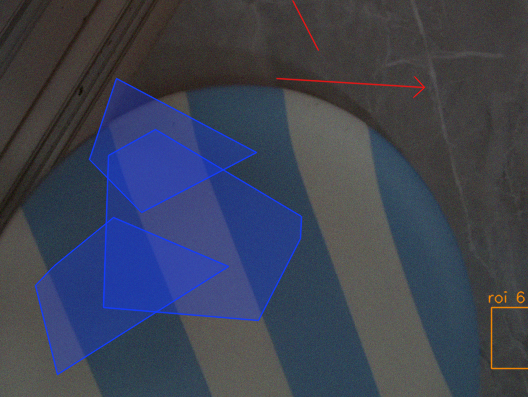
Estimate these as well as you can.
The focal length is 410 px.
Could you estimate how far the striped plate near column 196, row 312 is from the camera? I'd estimate 14.6 cm.
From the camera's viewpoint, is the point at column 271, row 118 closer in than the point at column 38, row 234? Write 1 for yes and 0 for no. 0
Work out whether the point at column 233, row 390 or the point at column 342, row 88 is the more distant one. The farther one is the point at column 342, row 88.
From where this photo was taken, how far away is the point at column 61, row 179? I'd say 12.0 cm.
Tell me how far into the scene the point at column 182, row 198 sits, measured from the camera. About 14.2 cm from the camera.
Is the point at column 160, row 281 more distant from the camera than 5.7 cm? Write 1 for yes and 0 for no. 1
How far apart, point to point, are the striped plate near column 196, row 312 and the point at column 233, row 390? Looks like 3.2 cm.
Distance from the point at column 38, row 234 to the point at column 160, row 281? About 4.4 cm apart.
